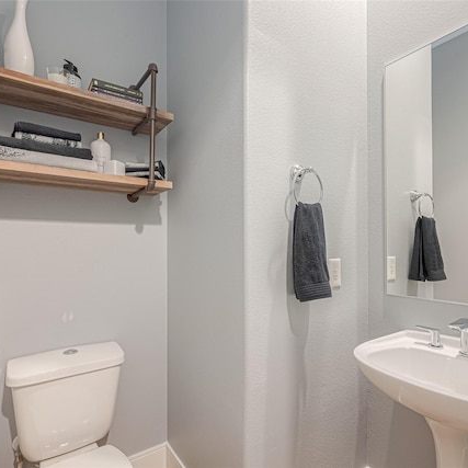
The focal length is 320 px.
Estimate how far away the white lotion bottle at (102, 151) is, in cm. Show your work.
Edges: (99, 131), (102, 172)
Real size ≈ 17.3 cm
Size in pixels = √((102 - 99)² + (172 - 131)²) = 41 px
Depth = focal length × real size / size in pixels = 320 × 17.3 / 41 = 135.0 cm
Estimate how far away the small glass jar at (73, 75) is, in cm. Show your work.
Edges: (66, 59), (76, 87)
Real size ≈ 12.3 cm
Size in pixels = √((76 - 66)² + (87 - 59)²) = 30 px
Depth = focal length × real size / size in pixels = 320 × 12.3 / 30 = 131.2 cm
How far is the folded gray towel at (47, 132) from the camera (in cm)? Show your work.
Edges: (13, 128), (80, 134)
Real size ≈ 25.6 cm
Size in pixels = √((80 - 13)² + (134 - 128)²) = 67 px
Depth = focal length × real size / size in pixels = 320 × 25.6 / 67 = 122.3 cm
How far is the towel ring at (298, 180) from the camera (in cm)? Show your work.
Edges: (296, 164), (296, 203)
Real size ≈ 15.1 cm
Size in pixels = 203 - 164 = 39 px
Depth = focal length × real size / size in pixels = 320 × 15.1 / 39 = 123.9 cm
